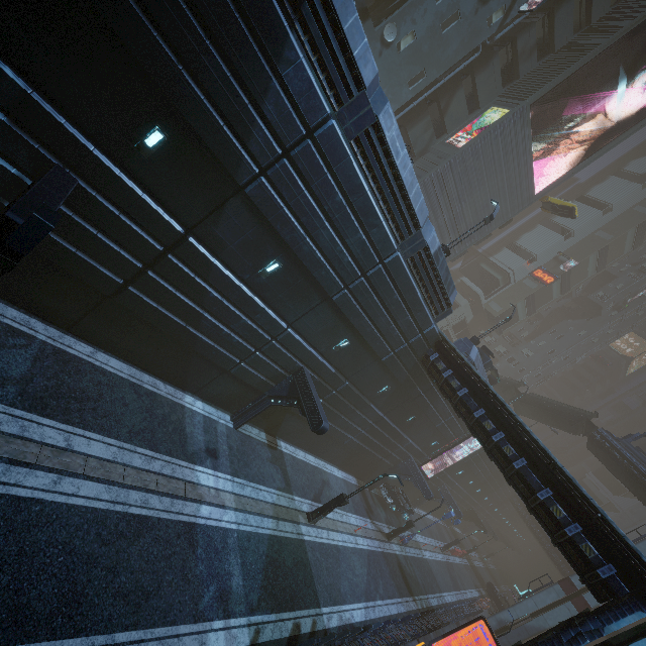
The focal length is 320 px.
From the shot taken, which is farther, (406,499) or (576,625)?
(406,499)

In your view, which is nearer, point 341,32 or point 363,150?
point 341,32

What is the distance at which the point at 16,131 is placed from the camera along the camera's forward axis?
26.2 ft

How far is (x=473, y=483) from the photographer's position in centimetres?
4250

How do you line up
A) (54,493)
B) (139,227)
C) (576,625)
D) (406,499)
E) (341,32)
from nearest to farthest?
(54,493), (341,32), (139,227), (576,625), (406,499)

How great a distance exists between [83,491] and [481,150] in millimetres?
30373

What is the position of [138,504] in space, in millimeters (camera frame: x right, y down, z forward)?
(-5846, 5750, 10250)

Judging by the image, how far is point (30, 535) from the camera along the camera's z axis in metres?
7.57

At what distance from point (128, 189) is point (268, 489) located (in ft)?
48.0

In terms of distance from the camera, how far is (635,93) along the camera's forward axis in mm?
34156

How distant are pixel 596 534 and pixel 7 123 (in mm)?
21941

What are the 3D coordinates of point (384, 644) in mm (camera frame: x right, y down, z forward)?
(2987, 15723, 15797)

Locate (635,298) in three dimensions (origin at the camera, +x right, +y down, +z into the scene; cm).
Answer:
(5404, -428, 5588)

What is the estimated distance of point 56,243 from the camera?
977cm

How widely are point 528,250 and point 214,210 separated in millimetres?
52051

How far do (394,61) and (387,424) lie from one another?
2435 cm

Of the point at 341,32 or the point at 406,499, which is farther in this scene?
the point at 406,499

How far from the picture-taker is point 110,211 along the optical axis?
9688mm

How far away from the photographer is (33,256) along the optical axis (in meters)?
9.99

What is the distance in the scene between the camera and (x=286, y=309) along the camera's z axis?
14.4 m

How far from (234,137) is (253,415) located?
502 inches

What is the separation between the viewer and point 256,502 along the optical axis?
49.7 feet

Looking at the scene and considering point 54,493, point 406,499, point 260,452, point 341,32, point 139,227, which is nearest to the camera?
point 54,493
